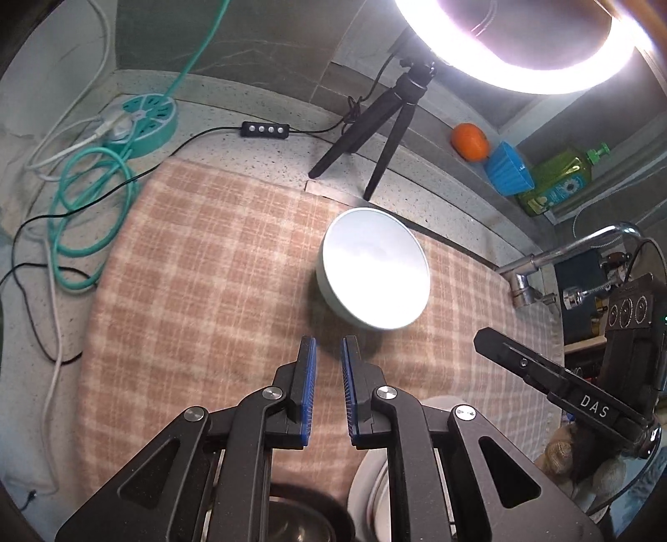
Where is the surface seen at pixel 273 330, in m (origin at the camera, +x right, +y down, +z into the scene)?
(-0.048, 0.046, 0.218)

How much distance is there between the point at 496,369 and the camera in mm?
327

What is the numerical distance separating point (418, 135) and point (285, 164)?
214 millimetres

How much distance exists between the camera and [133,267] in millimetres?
178

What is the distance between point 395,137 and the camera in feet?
0.856

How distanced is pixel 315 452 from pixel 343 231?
203 mm

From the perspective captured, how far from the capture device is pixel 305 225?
0.267 m

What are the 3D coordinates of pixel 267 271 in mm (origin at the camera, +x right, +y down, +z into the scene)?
(-57, -6, 233)

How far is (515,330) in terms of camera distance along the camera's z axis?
38.1 cm

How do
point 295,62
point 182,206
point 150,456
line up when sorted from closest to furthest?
point 150,456
point 182,206
point 295,62

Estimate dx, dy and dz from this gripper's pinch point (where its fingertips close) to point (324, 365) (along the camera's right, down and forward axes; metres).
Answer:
(-0.004, 0.045, 0.093)

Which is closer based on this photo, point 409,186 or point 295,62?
point 295,62

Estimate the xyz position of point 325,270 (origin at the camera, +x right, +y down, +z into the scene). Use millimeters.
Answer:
(-3, -5, 190)

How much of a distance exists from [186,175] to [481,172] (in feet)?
1.601

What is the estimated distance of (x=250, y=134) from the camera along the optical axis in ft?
1.003

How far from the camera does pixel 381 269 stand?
0.214 meters

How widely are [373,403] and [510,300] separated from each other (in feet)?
1.525

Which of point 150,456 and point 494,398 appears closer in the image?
point 150,456

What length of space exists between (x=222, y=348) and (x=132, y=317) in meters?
0.086

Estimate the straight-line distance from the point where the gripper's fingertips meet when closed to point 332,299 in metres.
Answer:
0.066

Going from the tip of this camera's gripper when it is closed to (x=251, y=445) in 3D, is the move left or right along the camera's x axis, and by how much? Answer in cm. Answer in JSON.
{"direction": "left", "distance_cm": 2.1}

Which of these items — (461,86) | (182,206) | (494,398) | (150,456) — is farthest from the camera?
(461,86)

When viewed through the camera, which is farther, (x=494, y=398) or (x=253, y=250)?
(x=494, y=398)

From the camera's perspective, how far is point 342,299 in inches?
7.39

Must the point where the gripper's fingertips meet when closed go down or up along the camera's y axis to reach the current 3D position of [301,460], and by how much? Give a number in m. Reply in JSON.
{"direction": "down", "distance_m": 0.133}

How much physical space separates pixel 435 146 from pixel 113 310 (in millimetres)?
476

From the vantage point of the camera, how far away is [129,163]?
8.98 inches
